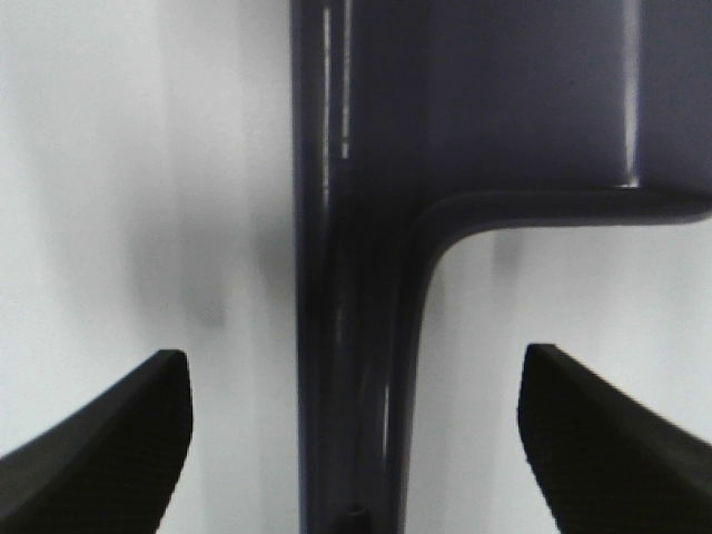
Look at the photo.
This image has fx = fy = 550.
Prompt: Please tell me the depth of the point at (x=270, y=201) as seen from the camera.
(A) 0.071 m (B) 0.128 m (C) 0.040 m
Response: (B) 0.128 m

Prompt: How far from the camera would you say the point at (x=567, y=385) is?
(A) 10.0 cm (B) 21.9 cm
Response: (A) 10.0 cm

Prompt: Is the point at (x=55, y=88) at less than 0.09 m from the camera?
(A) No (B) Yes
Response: (A) No

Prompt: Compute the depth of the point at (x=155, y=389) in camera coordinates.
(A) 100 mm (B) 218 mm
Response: (A) 100 mm

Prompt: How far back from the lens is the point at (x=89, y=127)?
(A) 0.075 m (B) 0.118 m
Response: (B) 0.118 m

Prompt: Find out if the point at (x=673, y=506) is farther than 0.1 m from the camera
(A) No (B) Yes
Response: (A) No

